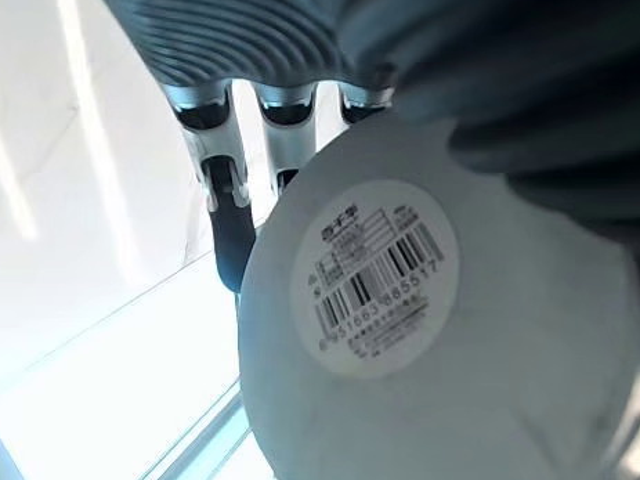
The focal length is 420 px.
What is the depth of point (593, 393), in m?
0.074
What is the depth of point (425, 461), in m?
0.085
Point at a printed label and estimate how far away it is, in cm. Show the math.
Location: (376, 263)
Edge pixels: (361, 376), (389, 180)
Size in the image = sqrt((389 - 361)^2 + (376 - 180)^2) = 198 px
Actual size ≈ 4.6 cm
Depth = focal length * actual size / size in the image = 420 * 4.6 / 198 = 9.8 cm
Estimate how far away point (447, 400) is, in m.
0.086
